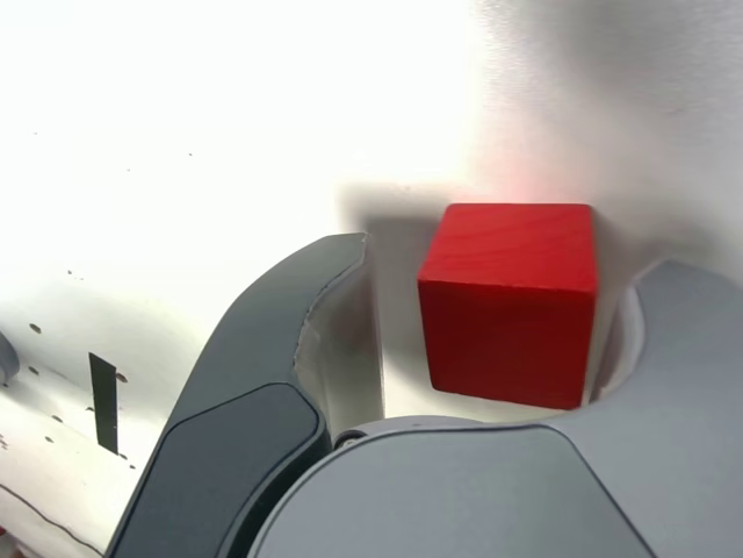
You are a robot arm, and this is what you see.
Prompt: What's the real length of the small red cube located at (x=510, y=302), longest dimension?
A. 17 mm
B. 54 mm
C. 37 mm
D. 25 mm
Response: B. 54 mm

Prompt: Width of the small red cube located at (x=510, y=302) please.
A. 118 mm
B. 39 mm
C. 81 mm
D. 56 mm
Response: B. 39 mm

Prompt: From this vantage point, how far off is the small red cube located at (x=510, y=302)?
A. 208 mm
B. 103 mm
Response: B. 103 mm

